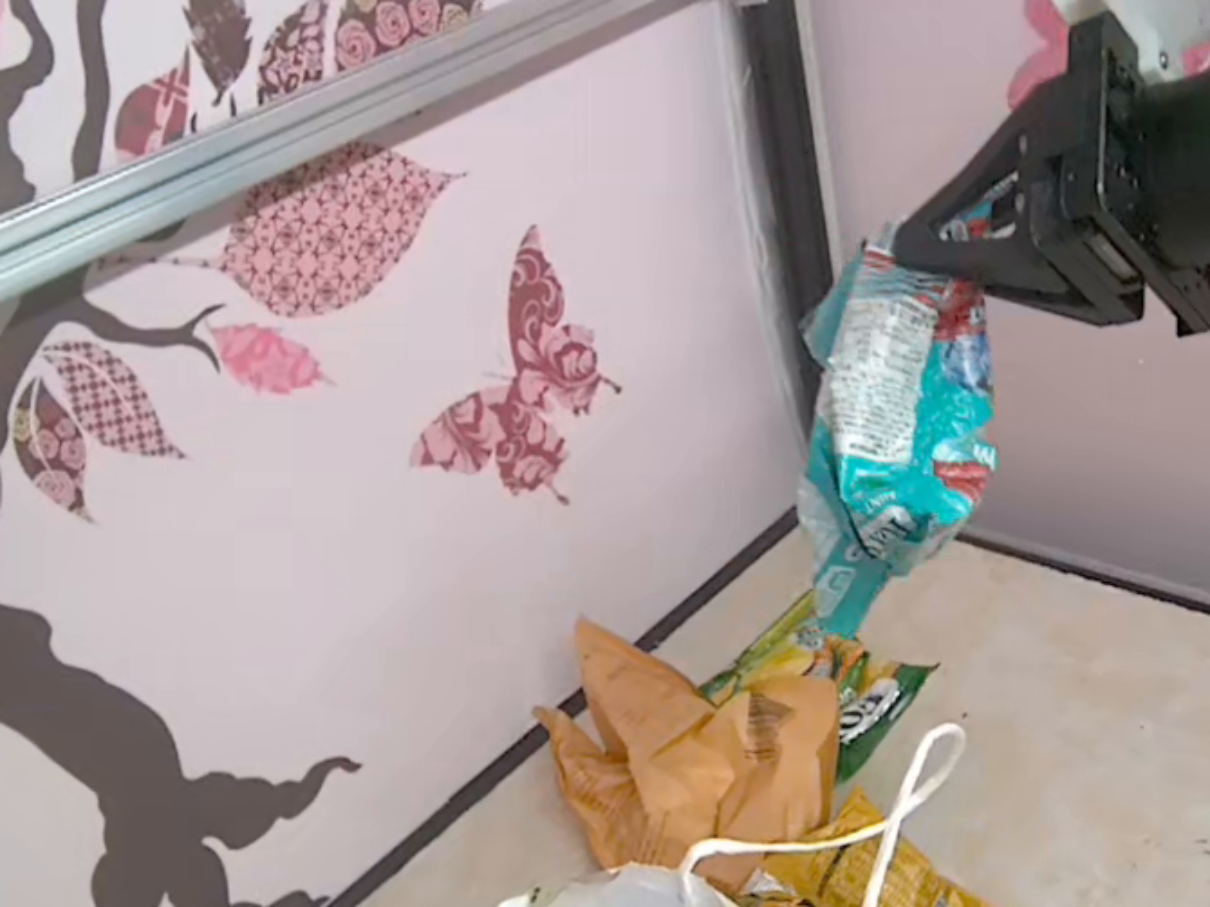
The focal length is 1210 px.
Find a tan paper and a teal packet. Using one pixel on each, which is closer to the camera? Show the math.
Tan paper: at (679, 772), depth ≈ 70.8 cm
Teal packet: at (907, 394), depth ≈ 44.8 cm
Comparison: 44.8 < 70.8
Answer: teal packet
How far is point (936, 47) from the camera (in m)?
0.84
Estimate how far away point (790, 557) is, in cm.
99.2
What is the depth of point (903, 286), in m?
0.46
